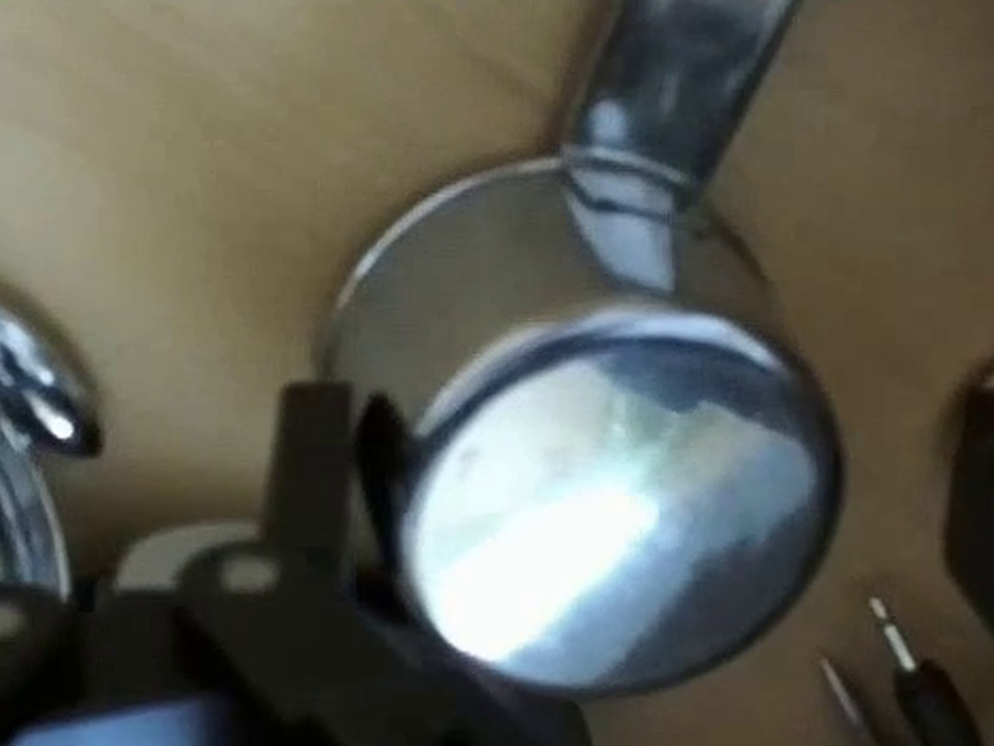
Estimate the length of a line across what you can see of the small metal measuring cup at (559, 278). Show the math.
Actual span: about 4.5 cm
Edges: (348, 279), (763, 278)
Apparent span = sqrt((763 - 348)^2 + (279 - 278)^2) = 415 px
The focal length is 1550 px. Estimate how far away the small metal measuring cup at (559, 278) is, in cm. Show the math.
Distance = focal length * actual span / apparent span = 1550 * 4.5 / 415 = 16.8 cm
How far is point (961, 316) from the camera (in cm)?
18.7
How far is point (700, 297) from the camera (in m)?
0.15
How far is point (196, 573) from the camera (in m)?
0.12
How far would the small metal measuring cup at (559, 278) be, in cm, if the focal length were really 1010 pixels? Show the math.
Distance = focal length * actual span / apparent span = 1010 * 4.5 / 415 = 11.0 cm
